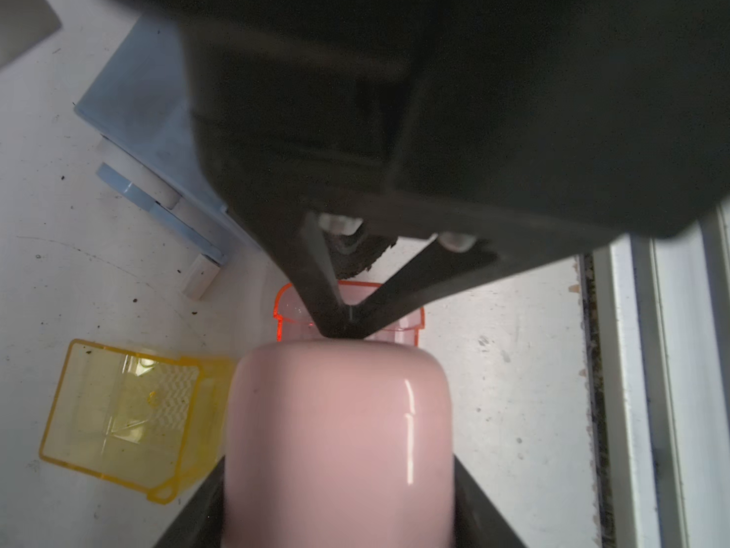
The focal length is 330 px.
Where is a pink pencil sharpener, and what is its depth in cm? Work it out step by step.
Location: (337, 443)
Opposite edges: (224, 443), (452, 443)
Apparent size = 452 - 224 = 228 px
Real size ≈ 5.3 cm
Depth = focal length × real size / apparent size = 330 × 5.3 / 228 = 7.7 cm
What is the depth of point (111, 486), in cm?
15.1
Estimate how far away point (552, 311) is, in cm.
14.8
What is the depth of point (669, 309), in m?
0.14
